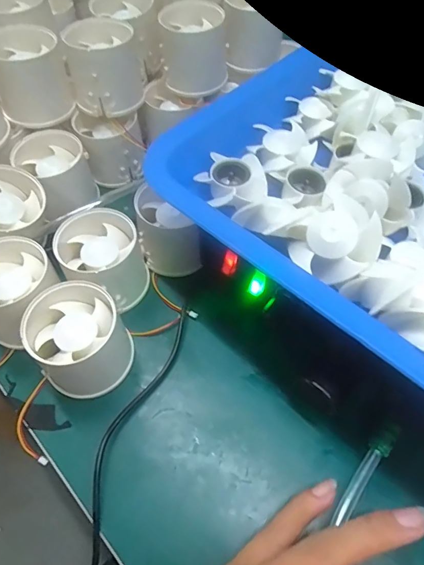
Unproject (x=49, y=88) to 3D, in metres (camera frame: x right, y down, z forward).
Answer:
(-0.124, -0.148, 0.307)

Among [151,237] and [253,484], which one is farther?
[151,237]

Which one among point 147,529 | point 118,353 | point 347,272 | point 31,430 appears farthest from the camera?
point 118,353

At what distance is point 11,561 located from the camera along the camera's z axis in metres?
0.815

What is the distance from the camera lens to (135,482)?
9.07 inches

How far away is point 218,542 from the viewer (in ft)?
0.706

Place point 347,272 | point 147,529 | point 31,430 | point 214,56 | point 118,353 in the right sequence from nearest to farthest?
point 347,272 → point 147,529 → point 31,430 → point 118,353 → point 214,56

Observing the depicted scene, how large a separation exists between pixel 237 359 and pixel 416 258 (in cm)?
12.4

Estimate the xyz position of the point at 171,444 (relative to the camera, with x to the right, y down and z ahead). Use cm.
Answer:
(-2.3, 9.4, 24.1)

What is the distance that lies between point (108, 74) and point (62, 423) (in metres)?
0.243

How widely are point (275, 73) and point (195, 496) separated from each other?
10.71 inches

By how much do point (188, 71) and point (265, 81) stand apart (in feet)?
0.280

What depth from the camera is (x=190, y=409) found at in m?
0.252

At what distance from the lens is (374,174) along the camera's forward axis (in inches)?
8.54

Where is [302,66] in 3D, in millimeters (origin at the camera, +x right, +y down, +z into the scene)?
(66, -155, 287)

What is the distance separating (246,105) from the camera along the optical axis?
26.8 centimetres

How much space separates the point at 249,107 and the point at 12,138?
178 millimetres

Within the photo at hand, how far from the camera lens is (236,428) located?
246 mm

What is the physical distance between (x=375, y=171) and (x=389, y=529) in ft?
0.567

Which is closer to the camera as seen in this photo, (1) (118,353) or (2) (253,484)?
(2) (253,484)

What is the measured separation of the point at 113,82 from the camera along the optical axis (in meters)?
0.303

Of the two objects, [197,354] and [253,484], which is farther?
[197,354]

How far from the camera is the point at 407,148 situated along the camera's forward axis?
23.4 cm
